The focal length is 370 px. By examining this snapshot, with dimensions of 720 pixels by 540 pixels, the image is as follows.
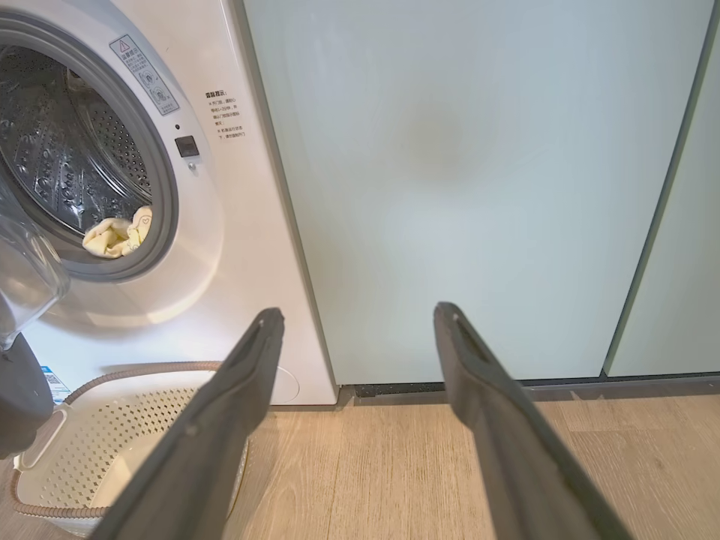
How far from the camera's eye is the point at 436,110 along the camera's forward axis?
1.186ft

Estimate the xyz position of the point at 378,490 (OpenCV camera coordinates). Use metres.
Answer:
(0.027, 0.327, 0.539)

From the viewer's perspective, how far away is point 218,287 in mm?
505

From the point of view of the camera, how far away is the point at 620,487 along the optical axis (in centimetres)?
50.0

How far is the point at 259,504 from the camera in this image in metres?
0.542

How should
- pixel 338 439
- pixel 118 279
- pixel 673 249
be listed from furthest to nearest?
pixel 338 439 > pixel 118 279 > pixel 673 249

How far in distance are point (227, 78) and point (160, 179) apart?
16.0cm

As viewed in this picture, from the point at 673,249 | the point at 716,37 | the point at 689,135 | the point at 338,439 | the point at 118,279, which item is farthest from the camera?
the point at 338,439

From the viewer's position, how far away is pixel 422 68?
34.1 cm

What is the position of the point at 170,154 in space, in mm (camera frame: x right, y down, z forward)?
(-220, -134, 419)

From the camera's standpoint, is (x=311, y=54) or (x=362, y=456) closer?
(x=311, y=54)

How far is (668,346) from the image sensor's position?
518 millimetres

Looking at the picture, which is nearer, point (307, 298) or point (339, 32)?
point (339, 32)

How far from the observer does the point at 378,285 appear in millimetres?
486

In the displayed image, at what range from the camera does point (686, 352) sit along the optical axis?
1.715ft

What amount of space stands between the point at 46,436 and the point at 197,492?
67.1 centimetres

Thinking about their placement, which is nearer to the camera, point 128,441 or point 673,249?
point 673,249

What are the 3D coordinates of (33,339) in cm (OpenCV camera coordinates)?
(-56.5, 12.0, 61.2)

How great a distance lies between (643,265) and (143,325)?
2.323 feet

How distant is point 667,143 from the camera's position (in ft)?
1.204

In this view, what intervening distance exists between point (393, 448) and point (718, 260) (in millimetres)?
517

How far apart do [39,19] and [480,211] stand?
0.499m

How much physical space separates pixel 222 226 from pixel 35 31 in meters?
0.266
